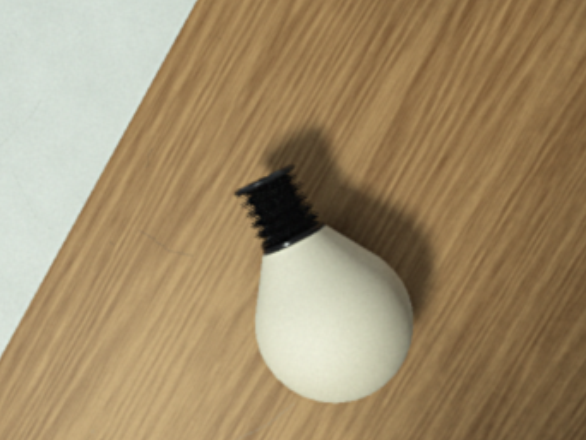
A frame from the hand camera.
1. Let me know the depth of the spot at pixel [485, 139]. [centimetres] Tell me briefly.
33.4 cm from the camera.
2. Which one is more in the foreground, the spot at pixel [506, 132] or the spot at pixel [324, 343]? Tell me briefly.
The spot at pixel [324, 343], by the look of it.
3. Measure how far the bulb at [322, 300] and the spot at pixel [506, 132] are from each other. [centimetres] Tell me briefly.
Estimated: 10.8 cm.
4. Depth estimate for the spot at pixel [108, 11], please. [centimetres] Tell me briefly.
Close to 33.8 cm.
